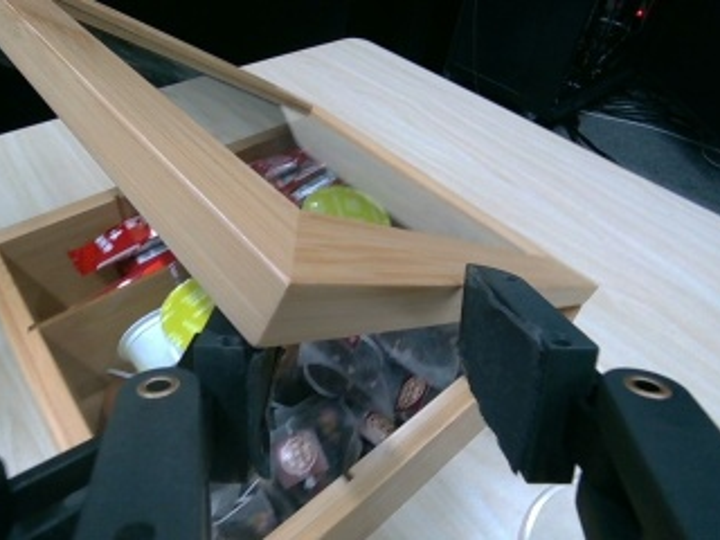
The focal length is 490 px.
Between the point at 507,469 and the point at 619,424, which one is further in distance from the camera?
the point at 507,469

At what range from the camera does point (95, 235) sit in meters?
0.278

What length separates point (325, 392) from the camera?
0.766 ft

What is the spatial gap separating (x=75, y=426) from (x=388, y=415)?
0.434 ft

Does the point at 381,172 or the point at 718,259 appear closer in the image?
the point at 381,172

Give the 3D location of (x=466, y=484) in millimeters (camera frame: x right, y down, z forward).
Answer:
(56, 113, 260)

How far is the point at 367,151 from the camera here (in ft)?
1.045

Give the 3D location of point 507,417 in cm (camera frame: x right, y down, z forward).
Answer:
(2.4, 2.4, 8.2)

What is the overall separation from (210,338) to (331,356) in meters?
0.148

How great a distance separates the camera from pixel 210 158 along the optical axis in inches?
4.00

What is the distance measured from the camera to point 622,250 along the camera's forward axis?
1.328ft

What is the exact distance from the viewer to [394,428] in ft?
0.750

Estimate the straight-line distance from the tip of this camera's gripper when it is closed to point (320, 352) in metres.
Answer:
0.111

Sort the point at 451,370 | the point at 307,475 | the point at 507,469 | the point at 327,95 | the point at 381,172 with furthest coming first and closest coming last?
the point at 327,95 > the point at 381,172 > the point at 507,469 > the point at 451,370 > the point at 307,475

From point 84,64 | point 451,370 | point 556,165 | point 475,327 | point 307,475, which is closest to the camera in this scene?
point 475,327

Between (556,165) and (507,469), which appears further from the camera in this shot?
(556,165)

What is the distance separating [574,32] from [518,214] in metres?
1.407

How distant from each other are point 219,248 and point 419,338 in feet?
0.554

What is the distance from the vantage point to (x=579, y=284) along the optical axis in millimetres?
236

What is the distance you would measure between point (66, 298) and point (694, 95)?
200.1cm

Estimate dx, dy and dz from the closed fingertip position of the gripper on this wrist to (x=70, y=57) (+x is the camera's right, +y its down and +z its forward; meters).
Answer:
(-0.083, -0.069, 0.019)

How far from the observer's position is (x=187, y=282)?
231mm

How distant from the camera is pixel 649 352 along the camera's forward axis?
335 mm

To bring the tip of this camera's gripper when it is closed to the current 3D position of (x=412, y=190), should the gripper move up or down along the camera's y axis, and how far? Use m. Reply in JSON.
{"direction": "up", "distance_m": 0.058}

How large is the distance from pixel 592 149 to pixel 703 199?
370 mm

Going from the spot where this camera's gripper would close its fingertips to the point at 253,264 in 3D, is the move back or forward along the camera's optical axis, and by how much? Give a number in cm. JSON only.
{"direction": "back", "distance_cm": 3.6}

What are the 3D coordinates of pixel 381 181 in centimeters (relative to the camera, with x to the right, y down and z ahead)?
(1.3, -5.7, 31.4)
